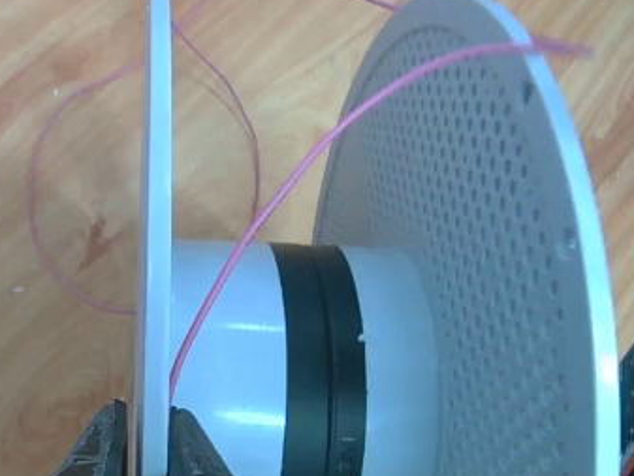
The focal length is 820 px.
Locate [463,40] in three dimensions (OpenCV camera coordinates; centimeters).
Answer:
(2.7, -3.7, 17.0)

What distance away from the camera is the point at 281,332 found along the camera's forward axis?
0.556 feet

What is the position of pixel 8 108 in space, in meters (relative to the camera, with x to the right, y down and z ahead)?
(-0.119, -0.051, 0.307)

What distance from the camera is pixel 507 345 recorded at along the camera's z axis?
0.475 feet

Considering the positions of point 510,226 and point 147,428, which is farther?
point 510,226

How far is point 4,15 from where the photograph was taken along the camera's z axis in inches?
12.47

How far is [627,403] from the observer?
411 mm

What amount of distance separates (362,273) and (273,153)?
17.6cm

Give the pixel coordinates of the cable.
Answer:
(32, 190)

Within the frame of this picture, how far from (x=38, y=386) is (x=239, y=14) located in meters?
0.183

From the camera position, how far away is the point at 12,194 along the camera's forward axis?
297mm

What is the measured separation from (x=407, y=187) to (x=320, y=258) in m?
0.025

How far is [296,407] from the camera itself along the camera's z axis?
16.4 centimetres

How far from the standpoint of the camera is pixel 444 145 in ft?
0.571

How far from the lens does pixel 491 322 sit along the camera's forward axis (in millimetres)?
150

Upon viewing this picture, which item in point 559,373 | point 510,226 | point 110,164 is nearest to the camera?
point 559,373

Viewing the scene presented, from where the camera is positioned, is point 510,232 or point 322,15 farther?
point 322,15

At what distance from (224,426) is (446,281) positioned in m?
0.052
